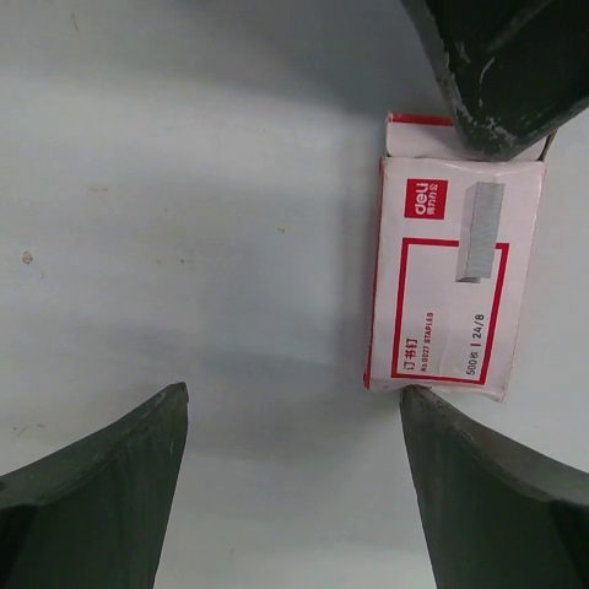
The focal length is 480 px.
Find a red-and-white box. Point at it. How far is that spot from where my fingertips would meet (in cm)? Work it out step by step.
Where the fingertips would meet: at (292, 355), depth ≈ 14.9 cm
Red-and-white box: at (457, 223), depth ≈ 11.9 cm
Forward = object depth - fingertip depth = 11.9 - 14.9 = -3.0 cm
Right of the fingertips ≈ 4.1 cm
Down from the fingertips ≈ -3.6 cm
Total distance = √(forward² + right² + down²) = √((-3.0)² + 4.1² + (-3.6)²) = 6.2 cm
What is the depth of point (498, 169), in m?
0.113
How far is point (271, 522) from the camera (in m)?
0.182
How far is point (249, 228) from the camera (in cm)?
14.1
